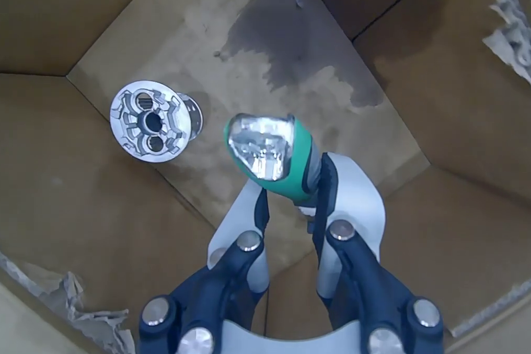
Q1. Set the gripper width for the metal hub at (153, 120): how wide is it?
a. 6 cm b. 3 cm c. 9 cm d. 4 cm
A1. a.

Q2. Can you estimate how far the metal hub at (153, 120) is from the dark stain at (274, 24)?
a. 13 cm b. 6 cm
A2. a.

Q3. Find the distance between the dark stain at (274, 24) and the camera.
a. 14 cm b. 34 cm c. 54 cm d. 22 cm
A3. d.

